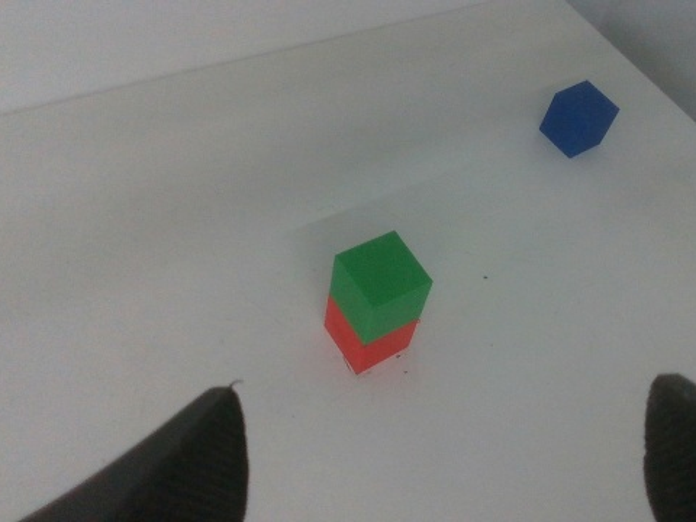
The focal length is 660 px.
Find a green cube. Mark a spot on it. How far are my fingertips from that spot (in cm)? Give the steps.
Where the fingertips would meet: pixel (444, 432), depth ≈ 11.9 cm
Green cube: pixel (380, 284), depth ≈ 44.2 cm
Ahead = object depth - fingertip depth = 44.2 - 11.9 = 32.3 cm
Right of the fingertips ≈ -3.2 cm
Down from the fingertips ≈ -1.5 cm
Total distance = sqrt(ahead^2 + right^2 + down^2) = sqrt(32.3^2 + (-3.2)^2 + (-1.5)^2) = 32.5 cm
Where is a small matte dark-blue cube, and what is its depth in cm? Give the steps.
Pixel: (583, 110)
Edge pixels: (555, 144), (600, 93)
Span in pixels = sqrt((600 - 555)^2 + (144 - 93)^2) = 68 px
True span ≈ 6.8 cm
Distance from the camera = focal length * true span / span in pixels = 660 * 6.8 / 68 = 66.0 cm
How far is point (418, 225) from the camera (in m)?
0.619
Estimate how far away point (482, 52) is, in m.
0.795
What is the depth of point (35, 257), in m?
0.523
